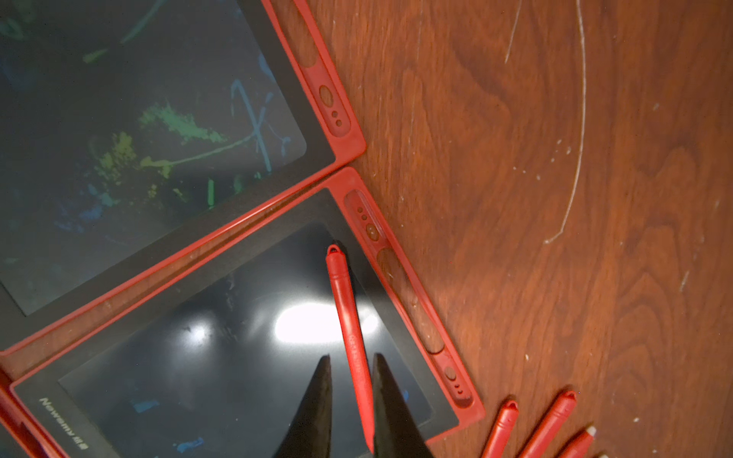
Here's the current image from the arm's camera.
the stylus at (x=349, y=316) horizontal offset from tool tip - 4 mm to the left.
alignment offset from the tool axis to the writing tablet at (x=159, y=377) - 107 mm to the left and 42 mm down.
the writing tablet at (x=159, y=377) forward distance from tips along the gripper's pointing direction - 26 mm.
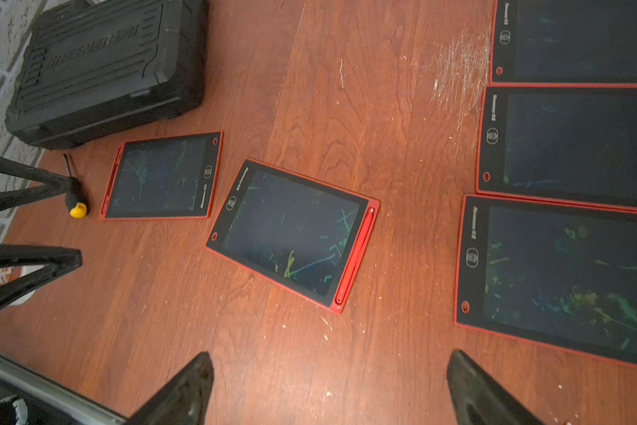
the tablet horizontal offset from tool tip - 59 mm to the left.
the tablet forward distance from tips along the gripper's pointing direction - 242 mm.
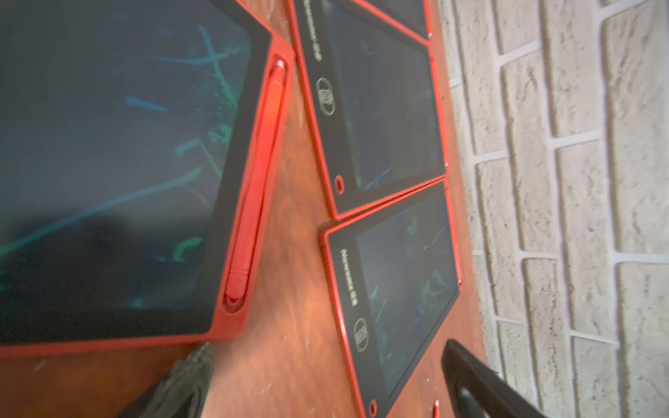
the angled tablet at (x=109, y=145) horizontal offset from tool tip - 72 mm to the left.
the angled tablet at (x=109, y=145) forward distance from tips along the gripper's pointing direction - 15 mm.
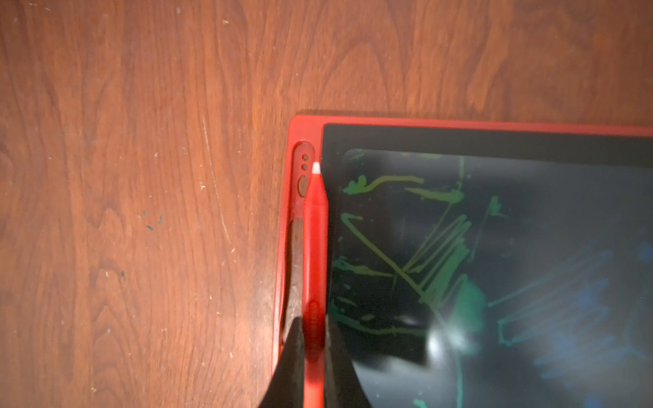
the red-framed writing tablet at (x=512, y=265) horizontal offset from tool tip - 73 mm to the right.
the red stylus at (x=314, y=247) forward distance from tips along the gripper's pointing direction - 6 mm.
